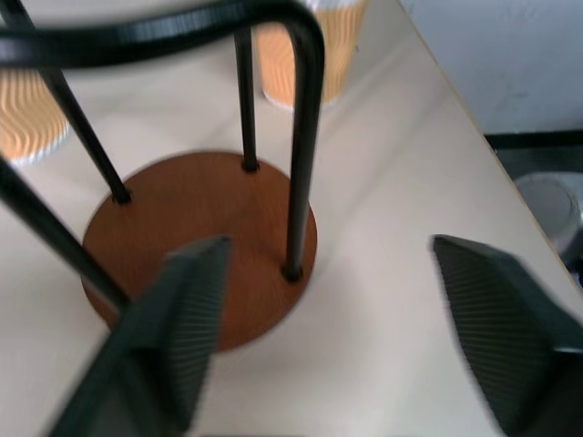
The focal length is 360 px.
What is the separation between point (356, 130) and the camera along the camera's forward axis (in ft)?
0.72

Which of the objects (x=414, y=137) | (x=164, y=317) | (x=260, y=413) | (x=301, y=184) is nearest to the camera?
(x=164, y=317)

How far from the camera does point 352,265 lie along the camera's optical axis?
0.17 meters

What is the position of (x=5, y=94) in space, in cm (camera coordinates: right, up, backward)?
(-13.1, 5.8, -16.2)

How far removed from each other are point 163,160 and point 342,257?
0.349 ft

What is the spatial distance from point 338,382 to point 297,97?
0.367 feet

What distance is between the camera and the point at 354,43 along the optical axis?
20.0 centimetres

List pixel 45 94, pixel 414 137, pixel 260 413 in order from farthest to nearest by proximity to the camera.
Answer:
pixel 414 137, pixel 45 94, pixel 260 413

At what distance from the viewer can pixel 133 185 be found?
181 mm

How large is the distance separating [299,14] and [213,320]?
6.8 cm

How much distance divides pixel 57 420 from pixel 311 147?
0.07 meters

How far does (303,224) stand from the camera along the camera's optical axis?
0.12 metres

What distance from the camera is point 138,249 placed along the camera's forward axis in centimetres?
16.2

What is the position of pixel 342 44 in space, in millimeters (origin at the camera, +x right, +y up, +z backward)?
(27, 95, -191)

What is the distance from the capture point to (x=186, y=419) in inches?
2.78

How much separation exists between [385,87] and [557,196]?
0.21 m

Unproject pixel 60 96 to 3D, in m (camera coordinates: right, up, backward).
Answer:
(-0.080, 0.043, -0.123)

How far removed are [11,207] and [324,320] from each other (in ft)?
0.39

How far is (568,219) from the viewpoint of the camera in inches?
12.55

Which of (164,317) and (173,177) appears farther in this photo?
(173,177)

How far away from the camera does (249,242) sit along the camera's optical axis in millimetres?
164

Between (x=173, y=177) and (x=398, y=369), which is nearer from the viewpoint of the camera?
(x=398, y=369)

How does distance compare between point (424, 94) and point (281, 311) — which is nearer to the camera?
point (281, 311)
